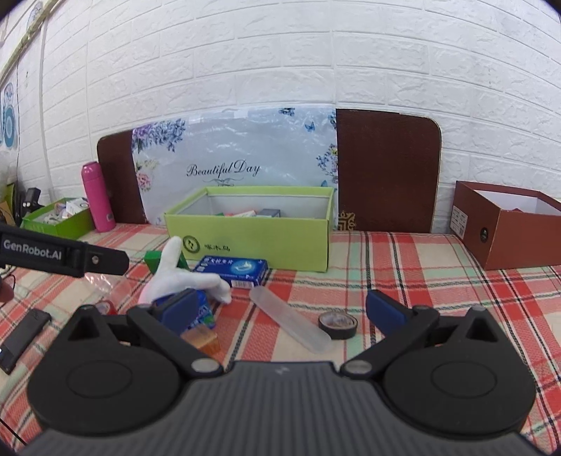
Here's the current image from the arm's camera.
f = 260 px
**From the viewpoint of this shot, is the spot at pixel (259,188) under 40 centimetres away?**
No.

**Which is nearer to the camera, would you say: the spot at pixel (258,5) or the spot at pixel (486,266)?**
The spot at pixel (486,266).

**Say which is more distant from the camera: the spot at pixel (238,115) or the spot at pixel (249,267).**
The spot at pixel (238,115).

**What distance is the spot at pixel (268,234) from the camera at?**
38.4 centimetres.

